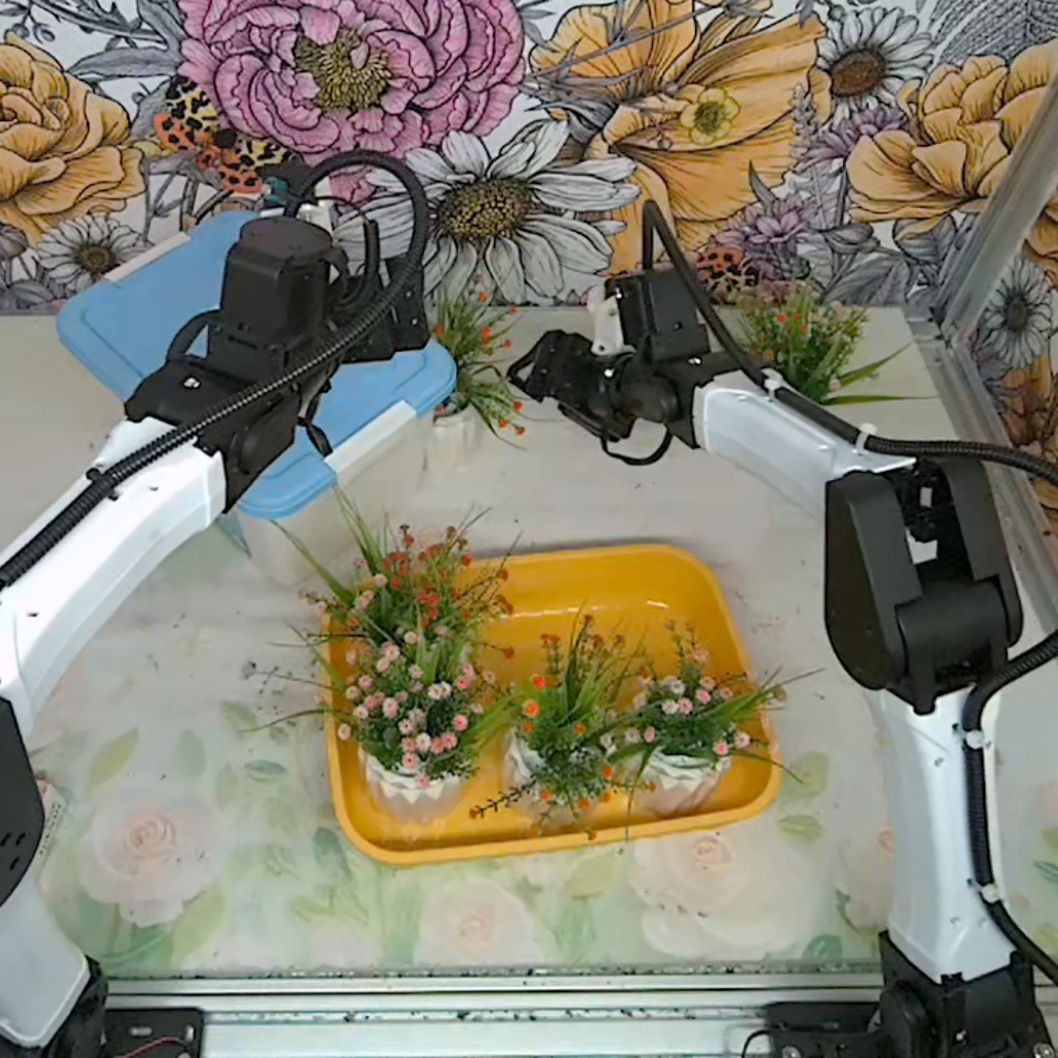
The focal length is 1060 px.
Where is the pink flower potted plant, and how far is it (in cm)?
(690, 727), 77.0 cm
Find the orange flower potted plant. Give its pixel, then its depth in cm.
(574, 736), 75.9 cm
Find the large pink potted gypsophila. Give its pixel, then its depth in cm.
(412, 698), 78.3 cm
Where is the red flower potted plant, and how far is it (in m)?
(448, 577), 0.878 m
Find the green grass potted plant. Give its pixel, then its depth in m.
(829, 351), 0.994 m
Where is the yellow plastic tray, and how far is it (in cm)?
(648, 600), 97.5 cm
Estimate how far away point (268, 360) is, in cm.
63.2
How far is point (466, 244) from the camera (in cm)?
121.9
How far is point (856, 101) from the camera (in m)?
1.070
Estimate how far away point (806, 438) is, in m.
0.683
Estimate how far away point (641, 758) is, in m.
0.803
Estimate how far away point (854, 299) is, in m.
1.286
